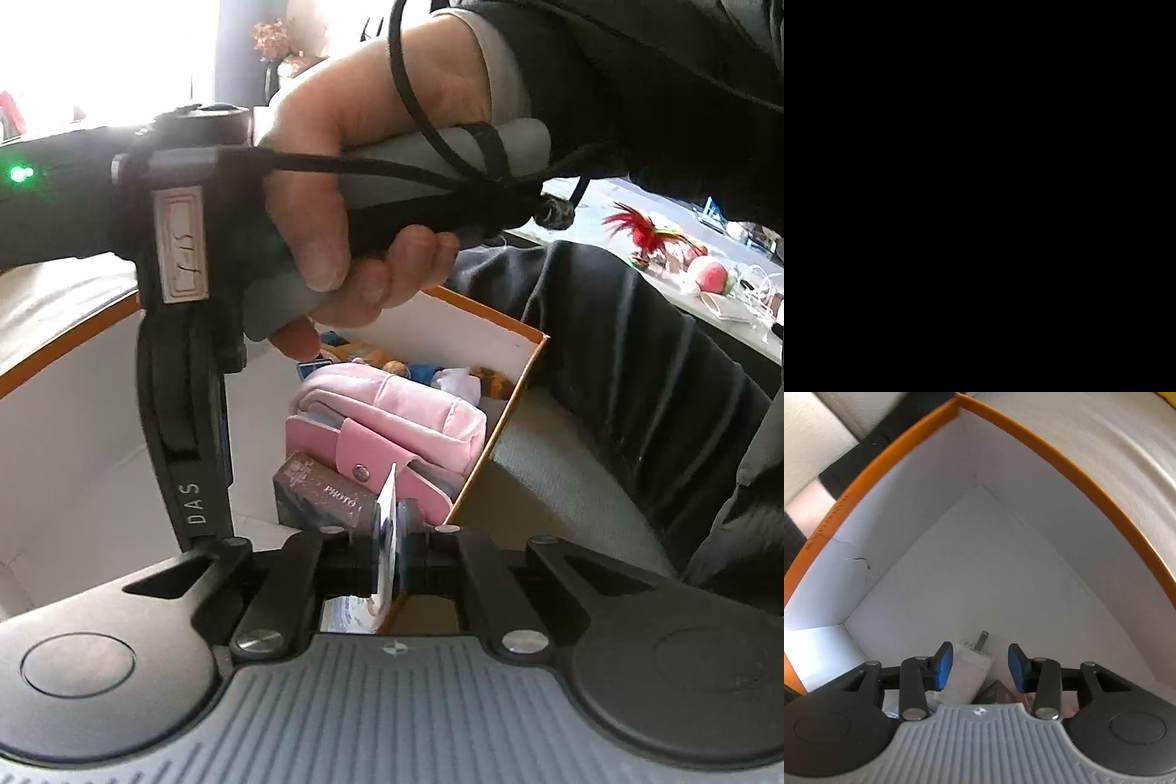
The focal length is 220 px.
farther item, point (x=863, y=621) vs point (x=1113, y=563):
point (x=863, y=621)
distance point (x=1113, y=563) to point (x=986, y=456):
13.2 centimeters
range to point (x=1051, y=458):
11.7 centimeters
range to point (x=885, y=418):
22.7 centimeters
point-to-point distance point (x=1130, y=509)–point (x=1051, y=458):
17.9 centimeters
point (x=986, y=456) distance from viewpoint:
17.0 centimeters
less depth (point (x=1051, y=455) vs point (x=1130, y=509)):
point (x=1051, y=455)
